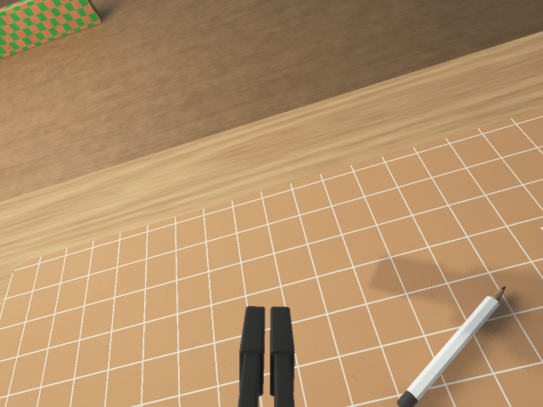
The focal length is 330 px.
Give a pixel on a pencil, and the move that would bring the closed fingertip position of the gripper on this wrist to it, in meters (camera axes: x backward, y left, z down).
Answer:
(450,350), offset (-0.046, -0.101, 0.031)

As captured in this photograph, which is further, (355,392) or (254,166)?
(254,166)

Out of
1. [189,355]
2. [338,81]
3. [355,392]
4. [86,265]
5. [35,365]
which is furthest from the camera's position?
[338,81]

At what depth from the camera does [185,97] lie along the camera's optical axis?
4.704 feet

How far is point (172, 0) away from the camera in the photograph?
1.979m

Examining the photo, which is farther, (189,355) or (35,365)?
(35,365)

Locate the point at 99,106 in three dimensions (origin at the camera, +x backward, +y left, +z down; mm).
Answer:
(-1551, 809, -458)

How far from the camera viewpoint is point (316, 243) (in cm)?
24.4

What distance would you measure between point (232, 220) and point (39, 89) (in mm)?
2030

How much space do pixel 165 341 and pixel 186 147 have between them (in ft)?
0.600

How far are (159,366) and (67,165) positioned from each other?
4.626 feet

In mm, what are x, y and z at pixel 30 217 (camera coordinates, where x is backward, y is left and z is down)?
(-329, 240, 14)

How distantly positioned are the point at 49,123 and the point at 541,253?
188.2 centimetres

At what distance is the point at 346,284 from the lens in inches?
8.77

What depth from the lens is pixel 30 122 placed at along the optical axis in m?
1.614

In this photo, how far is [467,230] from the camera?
22.4 cm

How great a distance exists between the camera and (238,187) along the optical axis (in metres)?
0.288

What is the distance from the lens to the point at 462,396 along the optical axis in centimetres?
17.7
